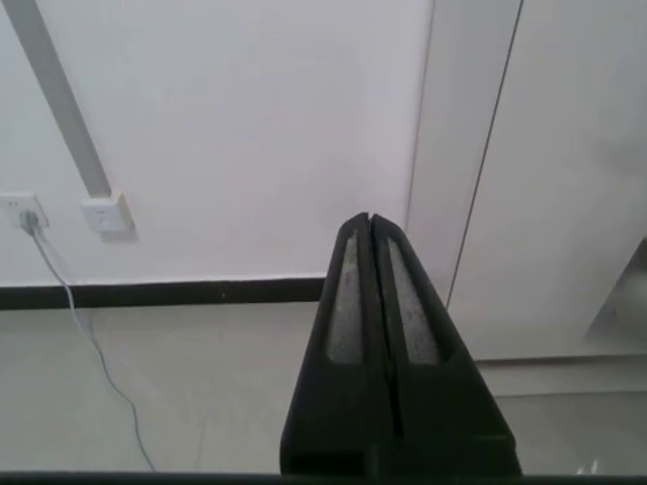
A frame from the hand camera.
Operator: which one is more distant the spot at (96, 101) or the spot at (622, 70)
Robot: The spot at (96, 101).
Operator: Give me the range from the camera to the spot at (51, 328). Use cm. No need to be exact.
Robot: 102cm.
Operator: What's the 3D distance the spot at (349, 198) to the spot at (96, 101), in cm? No need to be exact.
Robot: 50cm.
Operator: Depth reading at the spot at (582, 189), in cm? No need to be exact.
Robot: 57cm.
